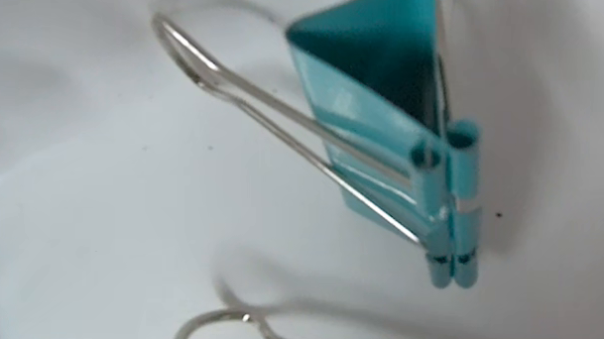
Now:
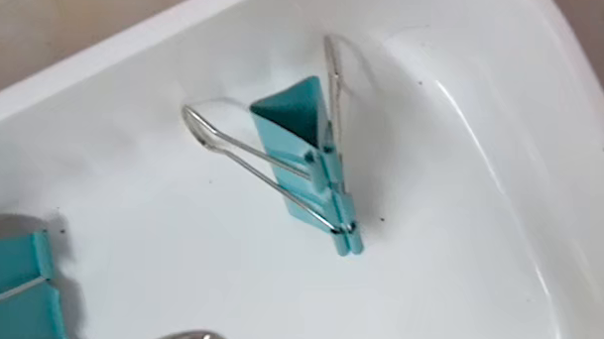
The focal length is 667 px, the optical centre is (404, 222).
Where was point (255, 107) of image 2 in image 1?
[294, 30]
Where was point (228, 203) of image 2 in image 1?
[242, 186]
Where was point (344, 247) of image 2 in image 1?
[446, 277]
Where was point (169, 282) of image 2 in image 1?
[143, 317]
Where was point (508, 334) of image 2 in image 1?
out of view
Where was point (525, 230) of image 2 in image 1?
out of view
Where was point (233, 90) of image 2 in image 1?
out of view
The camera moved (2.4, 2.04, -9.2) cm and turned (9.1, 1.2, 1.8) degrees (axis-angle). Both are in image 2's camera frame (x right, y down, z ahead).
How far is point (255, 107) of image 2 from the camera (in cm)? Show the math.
Same point in image 1: (294, 30)
Lens distortion: small, but non-square pixels can throw off triangulation
Depth by eye: about 17.8 cm
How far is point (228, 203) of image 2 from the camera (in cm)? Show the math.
Same point in image 1: (242, 186)
Lens distortion: small
With the camera's turn undone = (242, 186) rotated by (-9.1, -1.2, -1.8) degrees = (227, 298)
Disparity in y = 298 - 203 = 95 px
Pixels from centre = 298 - 222 = 76 px
Depth = (focal length * move down - pixels from centre * move ahead) / disparity = (667 * 2.04 - 76 * (-9.2)) / 95 = (1360.68 - (-699.2)) / 95 = 2059.88 / 95 = 21.7 cm
